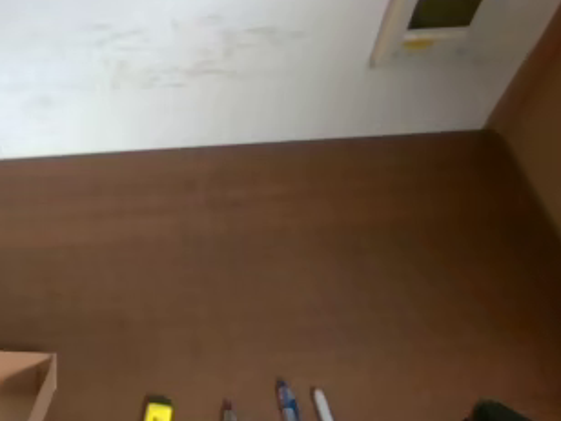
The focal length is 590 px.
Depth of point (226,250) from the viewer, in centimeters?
74.3 cm
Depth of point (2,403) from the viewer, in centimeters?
54.1 cm
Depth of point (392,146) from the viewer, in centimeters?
90.7 cm
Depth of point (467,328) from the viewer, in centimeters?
73.3 cm
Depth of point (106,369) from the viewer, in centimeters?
61.9 cm
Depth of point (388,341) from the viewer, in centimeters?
70.3 cm
